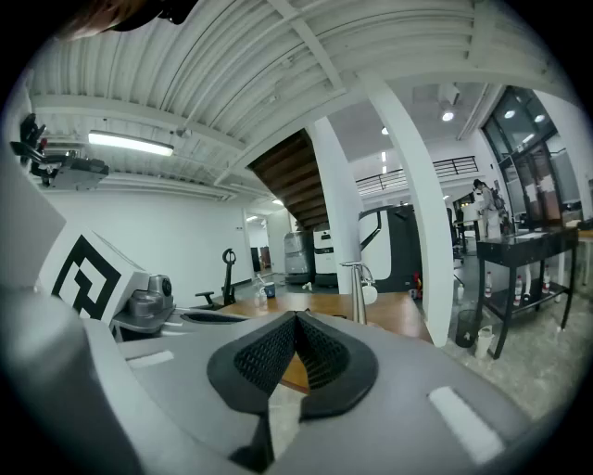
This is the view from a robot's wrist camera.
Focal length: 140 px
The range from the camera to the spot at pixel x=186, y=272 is 2.2m.
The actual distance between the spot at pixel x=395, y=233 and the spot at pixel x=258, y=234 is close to 3.9m.
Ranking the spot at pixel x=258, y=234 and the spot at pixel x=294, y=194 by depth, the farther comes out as the spot at pixel x=258, y=234.
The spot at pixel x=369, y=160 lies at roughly 5.4m from the camera.
